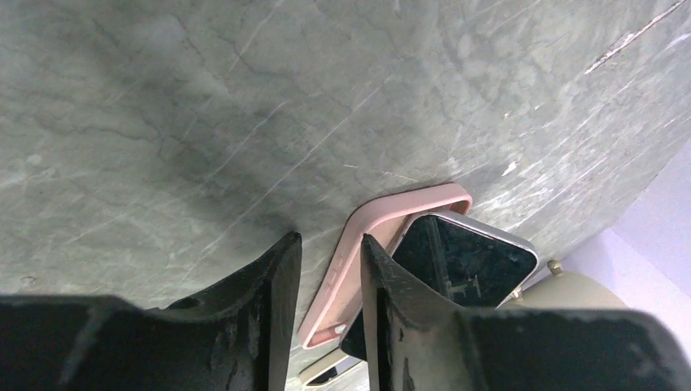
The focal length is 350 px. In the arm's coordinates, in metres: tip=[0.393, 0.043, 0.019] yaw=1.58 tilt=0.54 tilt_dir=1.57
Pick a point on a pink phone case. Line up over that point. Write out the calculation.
Pink phone case: at (377, 219)
Spot straight below the gripper: (320, 223)
Error right in the image: about 0.023 m
Error up in the image: about 0.000 m
Image right, in the arm's axes = (cos(yaw), sin(yaw)) = (cos(1.58), sin(1.58)) = (-0.009, 1.000)
Image up, in the arm's axes = (-sin(yaw), cos(yaw)) = (-1.000, -0.009)
Move = error right * image right + error up * image up = 0.023 * (-0.009, 1.000) + 0.000 * (-1.000, -0.009) = (0.000, 0.023) m
Target = tip + move = (0.393, 0.043) + (0.000, 0.023) = (0.393, 0.066) m
Distance to move = sqrt(0.000^2 + 0.023^2) = 0.023 m
Lined up before moving (within 0.02 m)? 0.023 >= 0.02, so no
